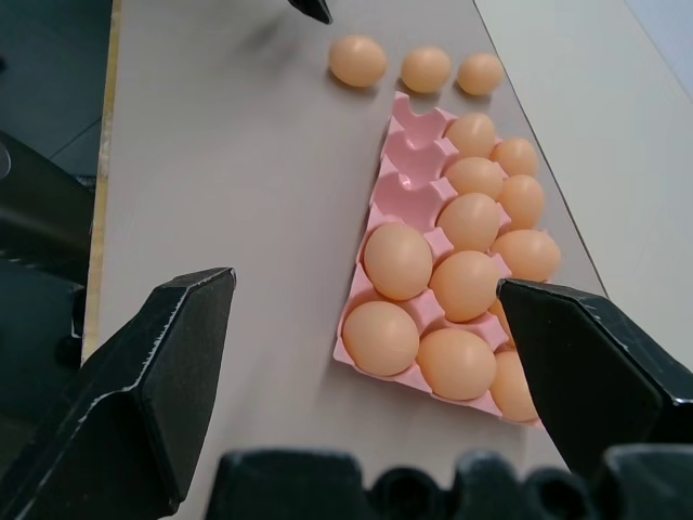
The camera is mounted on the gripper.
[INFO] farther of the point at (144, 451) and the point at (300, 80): The point at (300, 80)
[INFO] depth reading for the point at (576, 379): 7.3 centimeters
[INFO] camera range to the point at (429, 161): 32.2 centimeters
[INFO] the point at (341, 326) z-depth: 23.8 centimeters
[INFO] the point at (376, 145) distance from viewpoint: 34.7 centimeters
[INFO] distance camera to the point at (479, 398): 23.3 centimeters
